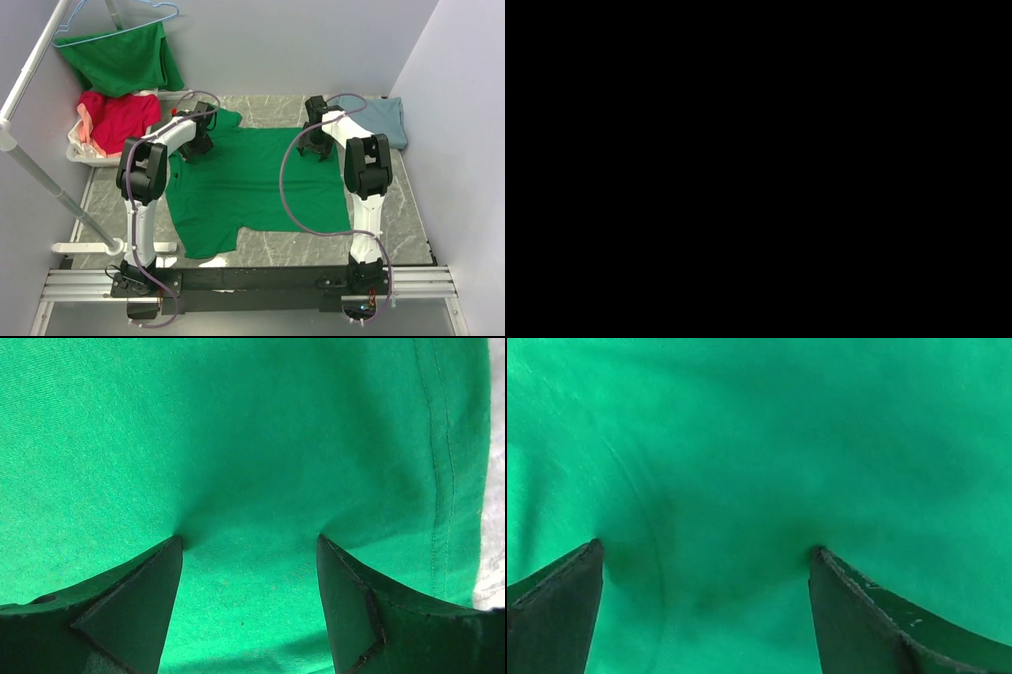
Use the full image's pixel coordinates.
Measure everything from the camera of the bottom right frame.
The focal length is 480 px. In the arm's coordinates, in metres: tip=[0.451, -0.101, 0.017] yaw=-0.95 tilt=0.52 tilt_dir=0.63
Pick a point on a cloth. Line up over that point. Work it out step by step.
Cloth: at (703, 570)
Going straight down, the gripper lands at: (705, 551)
Offset right in the image: about -0.002 m
Offset up in the image: about -0.007 m
Image right, in the arm's axes = (cos(yaw), sin(yaw)) = (cos(-0.95), sin(-0.95)) = (0.582, -0.813)
Image up, in the arm's axes = (-sin(yaw), cos(yaw)) = (0.813, 0.582)
Move = offset right * image right + offset up * image up = -0.002 * (0.582, -0.813) + (-0.007) * (0.813, 0.582) = (-0.007, -0.002) m
Goal = tip + move = (0.451, -0.101) + (-0.007, -0.002) = (0.444, -0.103) m
Length of the move = sqrt((-0.007)^2 + (-0.002)^2) = 0.007 m
Already lined up (within 0.02 m)? 0.007 < 0.02, so yes
